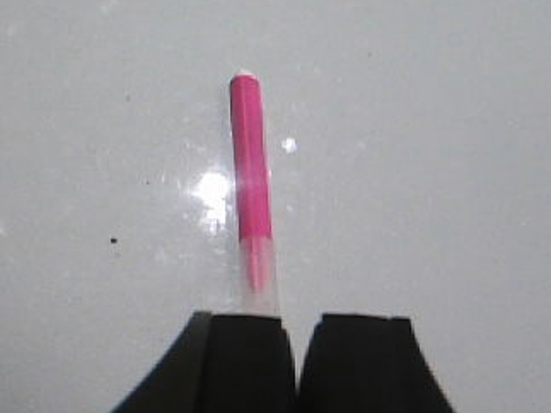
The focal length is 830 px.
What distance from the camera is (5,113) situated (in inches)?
17.31

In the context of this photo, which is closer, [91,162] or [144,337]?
[144,337]

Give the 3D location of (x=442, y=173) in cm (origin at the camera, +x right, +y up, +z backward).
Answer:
(8.3, 1.6, -41.0)

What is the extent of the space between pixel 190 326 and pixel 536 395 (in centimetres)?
28.0

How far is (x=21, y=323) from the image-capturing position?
38.2cm

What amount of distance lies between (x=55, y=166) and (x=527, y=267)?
0.769 feet

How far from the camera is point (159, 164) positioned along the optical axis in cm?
41.9

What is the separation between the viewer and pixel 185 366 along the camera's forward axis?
0.101 m

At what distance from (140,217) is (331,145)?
10.1 cm

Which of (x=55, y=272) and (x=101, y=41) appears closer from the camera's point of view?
(x=55, y=272)

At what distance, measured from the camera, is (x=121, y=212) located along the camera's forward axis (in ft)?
1.337

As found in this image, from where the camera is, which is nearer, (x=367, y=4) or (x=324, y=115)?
(x=324, y=115)

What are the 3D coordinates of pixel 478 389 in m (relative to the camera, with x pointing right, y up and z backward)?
(0.087, -0.078, -0.357)

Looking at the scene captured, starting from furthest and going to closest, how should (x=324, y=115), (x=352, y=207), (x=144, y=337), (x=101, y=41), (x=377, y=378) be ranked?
(x=101, y=41)
(x=324, y=115)
(x=352, y=207)
(x=144, y=337)
(x=377, y=378)

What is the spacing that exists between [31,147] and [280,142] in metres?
0.126

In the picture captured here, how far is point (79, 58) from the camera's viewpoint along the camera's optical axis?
0.455 metres

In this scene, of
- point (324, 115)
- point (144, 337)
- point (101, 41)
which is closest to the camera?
point (144, 337)

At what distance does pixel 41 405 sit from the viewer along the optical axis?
36.3 cm

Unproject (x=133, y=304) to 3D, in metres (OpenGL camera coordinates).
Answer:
(-0.064, -0.044, -0.383)

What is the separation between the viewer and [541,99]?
1.406ft

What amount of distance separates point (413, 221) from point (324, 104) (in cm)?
8.0

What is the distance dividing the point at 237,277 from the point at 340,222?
56 millimetres

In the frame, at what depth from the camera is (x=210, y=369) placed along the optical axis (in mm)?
102
